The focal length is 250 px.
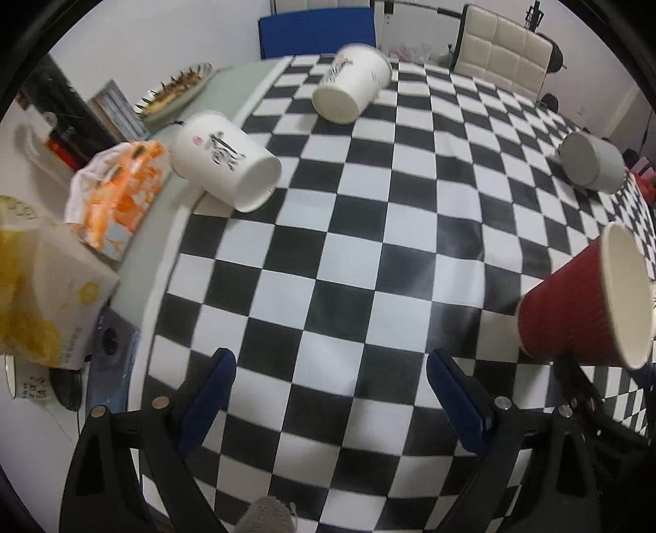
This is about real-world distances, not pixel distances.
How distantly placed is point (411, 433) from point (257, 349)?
0.133 meters

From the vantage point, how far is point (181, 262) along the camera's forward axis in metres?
0.208

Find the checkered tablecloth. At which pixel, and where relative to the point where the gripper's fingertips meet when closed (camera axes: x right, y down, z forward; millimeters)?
(369,254), offset (32, -53, 68)

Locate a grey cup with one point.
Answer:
(591,162)

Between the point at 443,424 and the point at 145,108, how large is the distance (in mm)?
654

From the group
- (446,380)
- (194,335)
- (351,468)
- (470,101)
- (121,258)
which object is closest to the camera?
(446,380)

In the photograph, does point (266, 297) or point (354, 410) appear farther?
point (266, 297)

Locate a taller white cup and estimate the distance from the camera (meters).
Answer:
[353,82], 0.202 meters

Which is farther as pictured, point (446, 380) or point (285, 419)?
point (285, 419)

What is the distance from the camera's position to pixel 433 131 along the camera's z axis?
23.9 cm

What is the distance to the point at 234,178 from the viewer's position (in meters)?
0.172

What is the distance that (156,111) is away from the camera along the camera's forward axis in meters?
0.282

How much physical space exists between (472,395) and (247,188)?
202mm

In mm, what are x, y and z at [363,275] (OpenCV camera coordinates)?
(26, -2, 193)

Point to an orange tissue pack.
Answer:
(117,197)

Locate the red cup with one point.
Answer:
(574, 316)

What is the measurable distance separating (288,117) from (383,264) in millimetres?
214

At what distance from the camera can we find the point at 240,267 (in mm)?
202

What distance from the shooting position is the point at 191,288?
199 millimetres

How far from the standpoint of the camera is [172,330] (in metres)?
0.189

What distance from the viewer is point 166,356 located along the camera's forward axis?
182mm

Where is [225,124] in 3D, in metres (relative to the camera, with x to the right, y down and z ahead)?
(-0.092, -0.135, 0.178)
